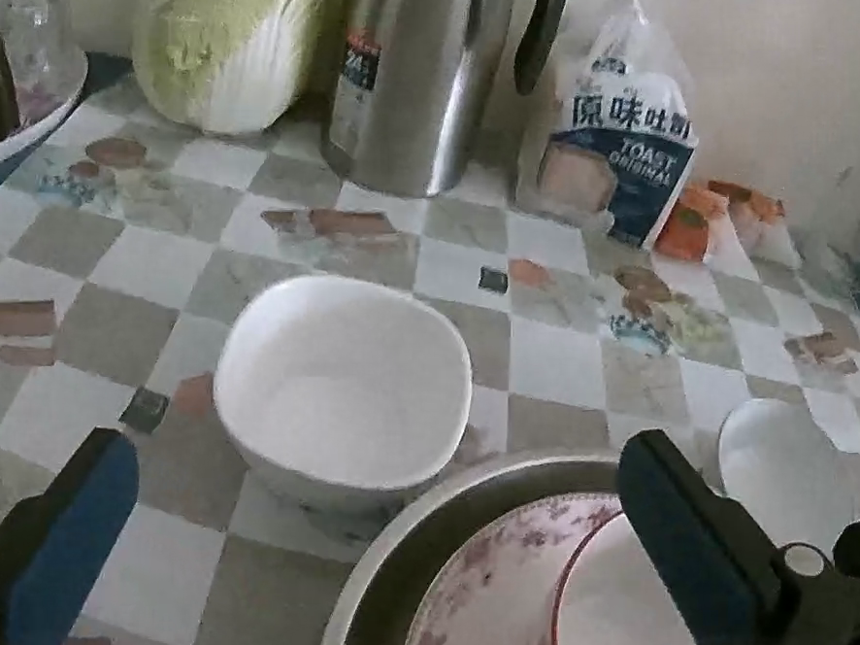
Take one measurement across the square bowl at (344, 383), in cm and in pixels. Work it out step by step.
True span ~ 11.2 cm
Edge pixels: (214, 373), (469, 417)
Span in the image = sqrt((469 - 214)**2 + (417 - 373)**2) = 259 px
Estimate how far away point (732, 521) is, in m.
0.08
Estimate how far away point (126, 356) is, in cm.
31.4
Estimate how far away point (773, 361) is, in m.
0.41
